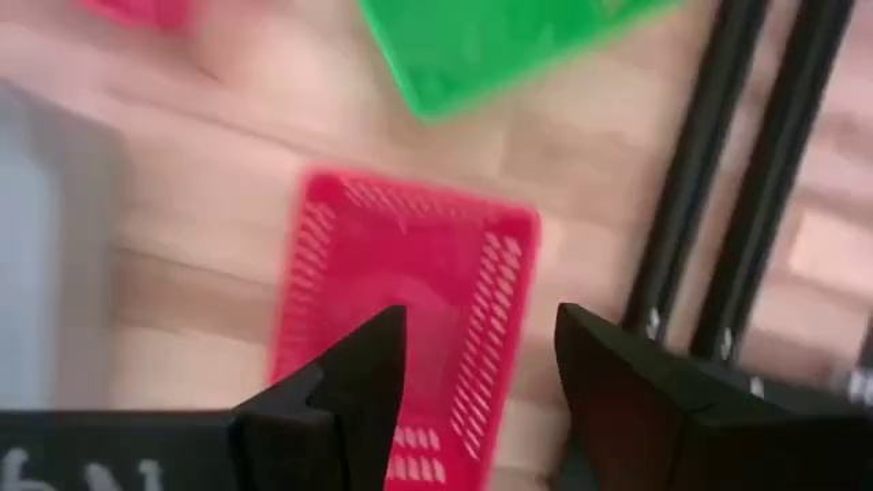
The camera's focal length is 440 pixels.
Counting only the direction the gripper points, the green basket near (480, 59) is ahead of the jaw tips by 15.7 cm.
Aligning the fingers with the green basket near (480, 59), as seen in the wrist camera, takes a vertical move of 6.7 cm up.
